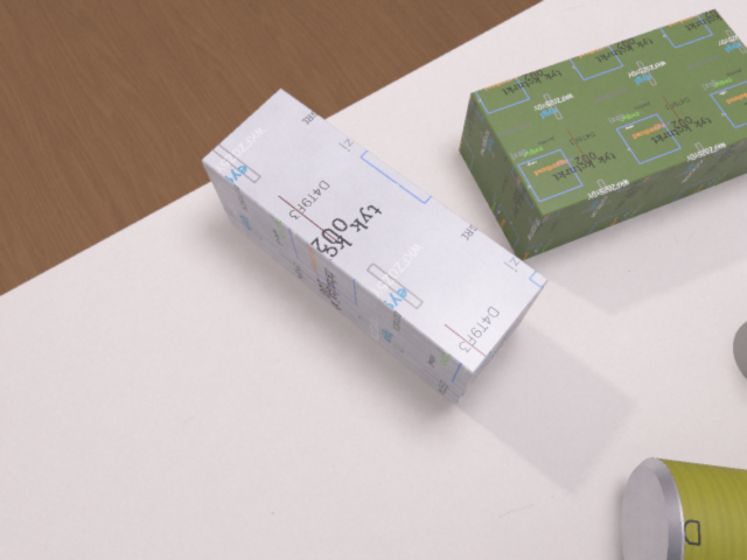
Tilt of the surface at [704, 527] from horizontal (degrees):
2 deg
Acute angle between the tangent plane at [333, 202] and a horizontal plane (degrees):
0 deg
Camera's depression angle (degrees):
68 deg
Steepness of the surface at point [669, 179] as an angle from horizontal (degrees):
90 deg
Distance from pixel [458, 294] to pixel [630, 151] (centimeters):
13.6 centimeters
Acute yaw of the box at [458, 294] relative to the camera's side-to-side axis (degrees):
40 deg
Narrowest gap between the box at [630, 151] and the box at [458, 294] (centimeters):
3.4 centimeters
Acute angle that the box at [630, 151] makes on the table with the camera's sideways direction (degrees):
22 deg
